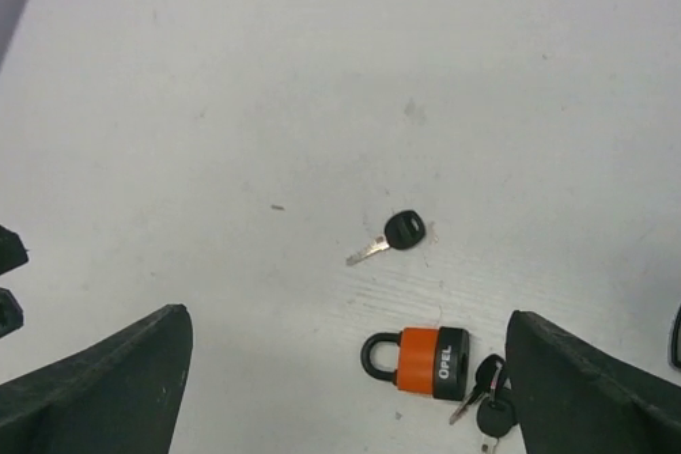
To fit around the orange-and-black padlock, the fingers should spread 40mm.
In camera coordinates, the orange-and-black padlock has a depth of 371mm.
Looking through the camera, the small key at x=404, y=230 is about 419mm away.
